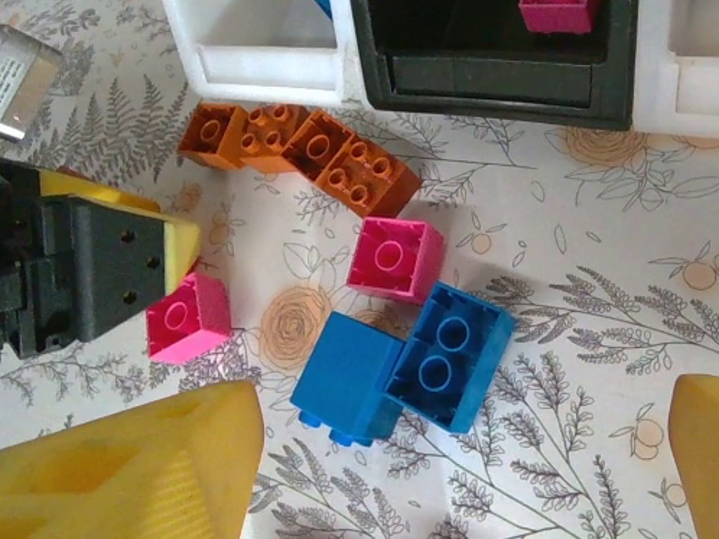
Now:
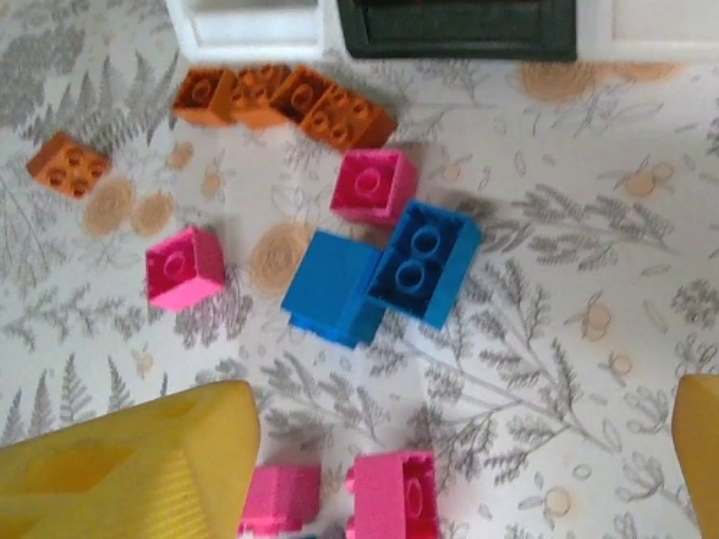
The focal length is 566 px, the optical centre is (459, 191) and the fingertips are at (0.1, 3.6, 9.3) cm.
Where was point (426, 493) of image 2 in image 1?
out of view
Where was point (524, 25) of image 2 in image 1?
[572, 87]
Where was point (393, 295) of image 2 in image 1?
[415, 394]
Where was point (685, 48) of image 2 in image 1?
out of view
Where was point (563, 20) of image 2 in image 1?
[619, 87]
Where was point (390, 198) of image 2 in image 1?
[414, 277]
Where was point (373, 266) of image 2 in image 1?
[393, 359]
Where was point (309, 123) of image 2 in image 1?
[325, 180]
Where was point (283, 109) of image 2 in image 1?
[298, 159]
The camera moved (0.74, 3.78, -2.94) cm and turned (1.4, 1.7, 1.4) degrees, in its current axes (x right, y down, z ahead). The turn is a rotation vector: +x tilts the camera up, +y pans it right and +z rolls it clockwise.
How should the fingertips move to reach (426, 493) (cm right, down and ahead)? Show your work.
Match in image 1: out of view, so can't triangulate
Estimated depth: about 21.5 cm
Right of the camera = (x - centre x) * depth / focal length = (426 - 459) * 21.5 / 566 = -1.3 cm
Down from the camera = (y - centre y) * depth / focal length = (493 - 191) * 21.5 / 566 = 11.5 cm
From the fingertips = (right, down, depth) - fingertips = (-1.3, 11.5, 21.5) - (0.1, 3.6, 9.3) = (-1.4, 7.9, 12.2) cm
Between the fingers? no
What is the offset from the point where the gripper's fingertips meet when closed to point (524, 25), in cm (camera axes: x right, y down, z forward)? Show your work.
Match in image 1: (572, 87)
Lens distortion: small
Without the rotation = (572, 87) rotated by (-1.4, -1.7, -1.4) degrees = (552, 99)
Shift in y = 99 - 25 = 74 px
Pixels from centre = 99 - 191 = -92 px
Depth = (focal length * move down - pixels from centre * move ahead) / shift = (566 * 3.78 - (-92) * (-2.94)) / 74 = (2139.48 - 270.48) / 74 = 1869 / 74 = 25.3 cm
Right of the camera = (x - centre x) * depth / focal length = (524 - 459) * 25.3 / 566 = 2.9 cm
Down from the camera = (y - centre y) * depth / focal length = (25 - 191) * 25.3 / 566 = -7.4 cm
From the fingertips = (right, down, depth) - fingertips = (2.9, -7.4, 25.3) - (0.1, 3.6, 9.3) = (2.8, -11.0, 16.0) cm
Between the fingers? no
